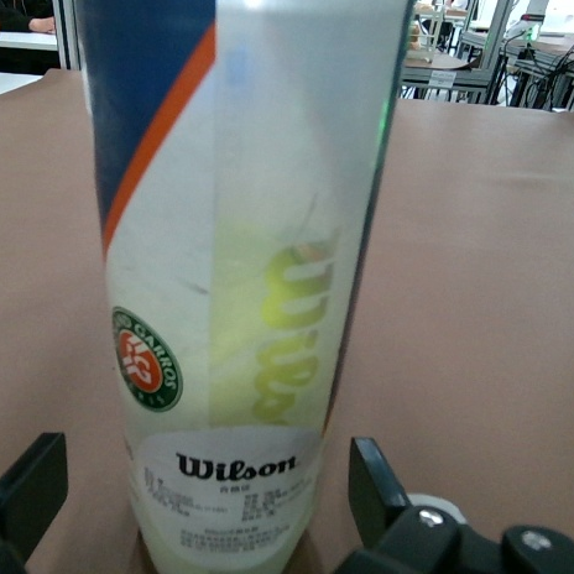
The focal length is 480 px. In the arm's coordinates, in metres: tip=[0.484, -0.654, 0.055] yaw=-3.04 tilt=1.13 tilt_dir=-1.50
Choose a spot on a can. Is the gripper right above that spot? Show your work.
Can: pixel (235, 265)
Where the gripper would land: (207, 561)
Error right in the picture: about 0.006 m
Error up in the picture: about -0.023 m (as if seen from straight overhead; perspective puts the point's pixel above the landing spot)
Picture right, in the arm's axes = (cos(yaw), sin(yaw)) = (cos(-3.04), sin(-3.04)) = (-0.995, -0.101)
Picture up, in the arm's axes = (-sin(yaw), cos(yaw)) = (0.101, -0.995)
Move = error right * picture right + error up * picture up = 0.006 * (-0.995, -0.101) + (-0.023) * (0.101, -0.995) = (-0.008, 0.022) m
New position = tip + move = (0.484, -0.654) + (-0.008, 0.022) = (0.476, -0.632) m
Length of the move = sqrt((-0.008)^2 + 0.022^2) = 0.023 m
Lined up (within 0.02 m)? 0.023 >= 0.02, so no
